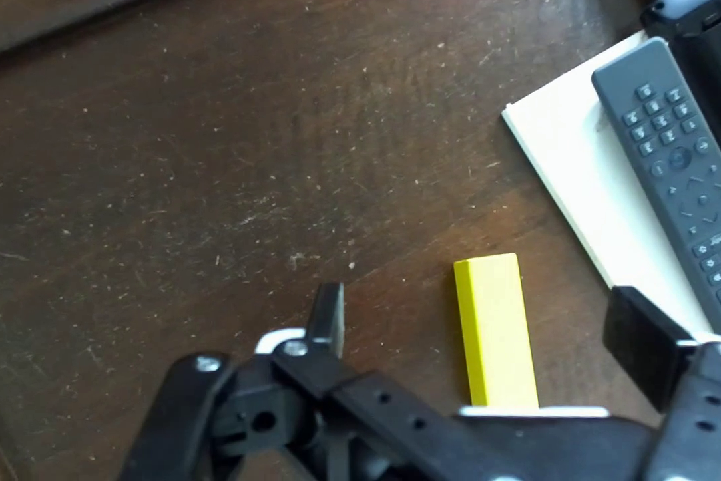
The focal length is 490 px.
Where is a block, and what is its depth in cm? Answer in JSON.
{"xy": [500, 300], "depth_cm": 25.2}
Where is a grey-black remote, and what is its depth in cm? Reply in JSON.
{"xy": [697, 186], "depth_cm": 27.3}
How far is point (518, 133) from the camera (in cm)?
28.9
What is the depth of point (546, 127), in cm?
29.1
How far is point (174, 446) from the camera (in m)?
0.084
